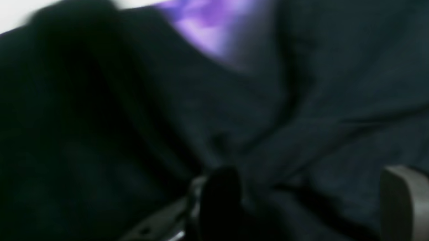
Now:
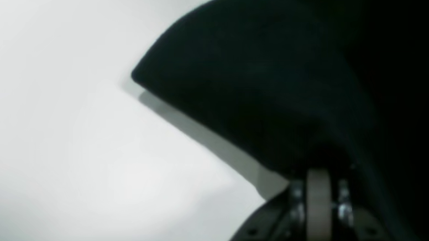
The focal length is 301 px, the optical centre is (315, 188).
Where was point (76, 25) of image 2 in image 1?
out of view
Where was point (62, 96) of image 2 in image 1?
out of view
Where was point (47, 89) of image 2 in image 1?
out of view
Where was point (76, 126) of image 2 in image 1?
out of view
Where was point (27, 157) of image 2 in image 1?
out of view
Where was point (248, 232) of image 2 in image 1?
on the gripper
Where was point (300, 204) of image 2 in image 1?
on the gripper
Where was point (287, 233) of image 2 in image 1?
on the gripper
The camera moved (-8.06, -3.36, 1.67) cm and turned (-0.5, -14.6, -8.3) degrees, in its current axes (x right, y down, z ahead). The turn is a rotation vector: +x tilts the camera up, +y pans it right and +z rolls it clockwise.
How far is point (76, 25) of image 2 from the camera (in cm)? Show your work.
Same point in image 1: out of view, so can't triangulate
Estimated depth: about 12.6 cm
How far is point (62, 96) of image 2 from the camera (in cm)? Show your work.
Same point in image 1: out of view, so can't triangulate
Estimated depth: about 12.2 cm
